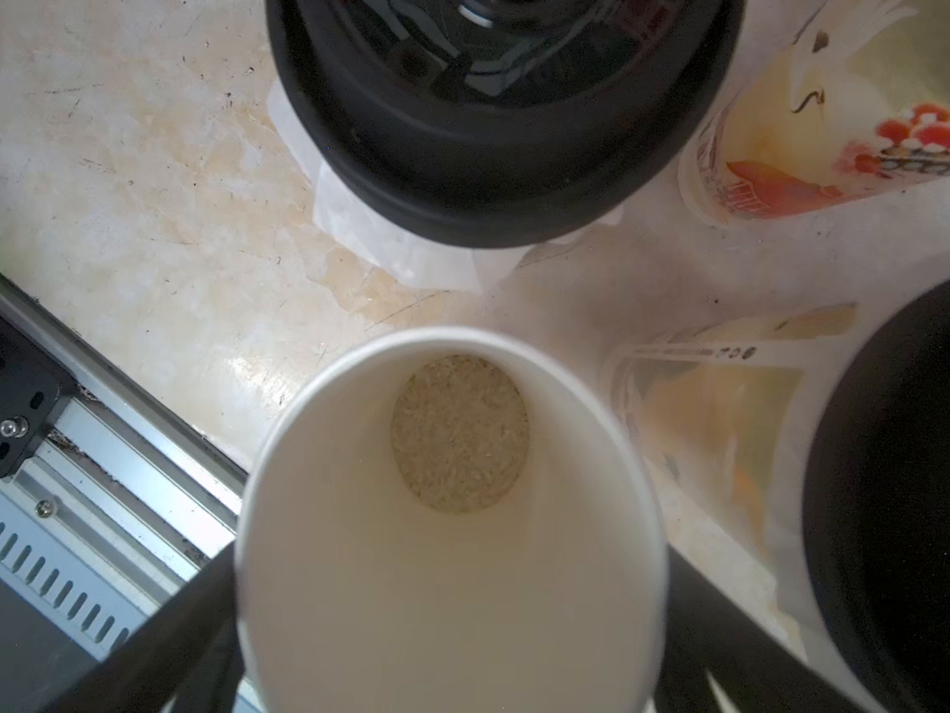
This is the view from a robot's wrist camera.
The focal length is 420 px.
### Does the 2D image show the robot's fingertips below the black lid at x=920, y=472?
yes

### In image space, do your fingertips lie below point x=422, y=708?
no

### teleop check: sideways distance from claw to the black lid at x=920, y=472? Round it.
right 8cm

